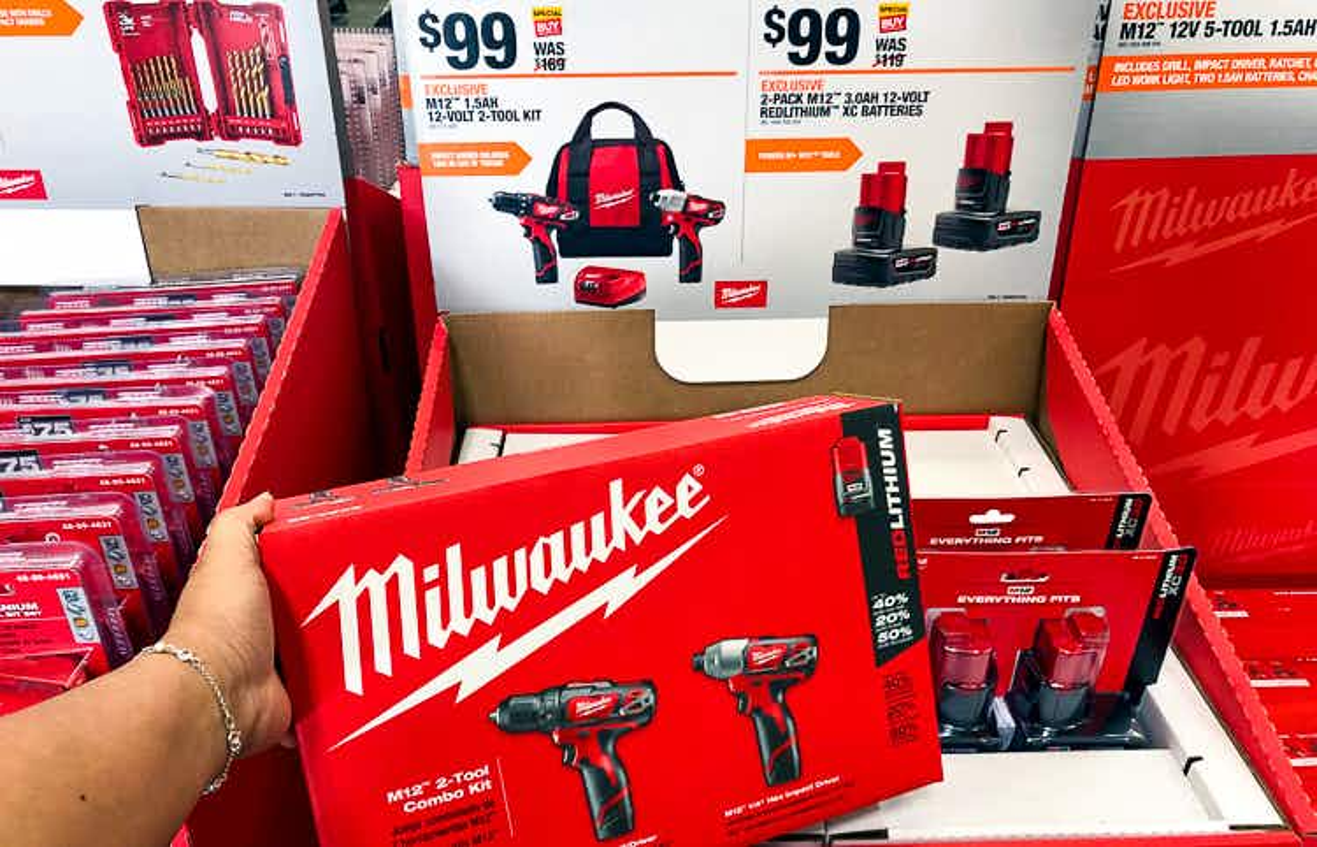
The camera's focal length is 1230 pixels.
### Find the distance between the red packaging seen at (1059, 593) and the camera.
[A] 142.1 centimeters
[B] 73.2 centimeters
B

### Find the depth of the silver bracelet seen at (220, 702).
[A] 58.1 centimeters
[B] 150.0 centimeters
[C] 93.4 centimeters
A

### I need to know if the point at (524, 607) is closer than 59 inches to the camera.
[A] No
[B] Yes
B

